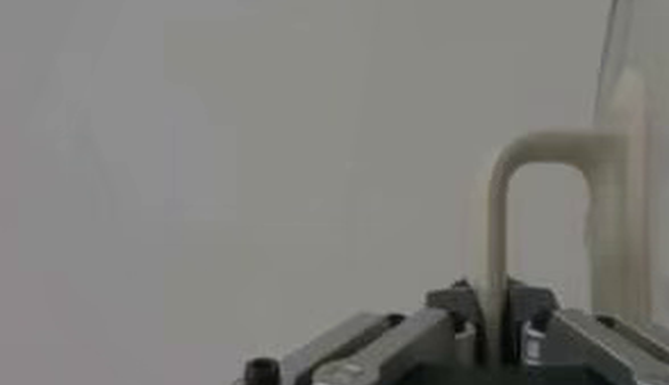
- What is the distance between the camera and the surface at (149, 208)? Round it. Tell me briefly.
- About 25 inches.
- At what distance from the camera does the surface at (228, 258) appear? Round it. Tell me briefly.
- Roughly 25 inches from the viewpoint.
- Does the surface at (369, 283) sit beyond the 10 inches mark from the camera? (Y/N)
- Y.
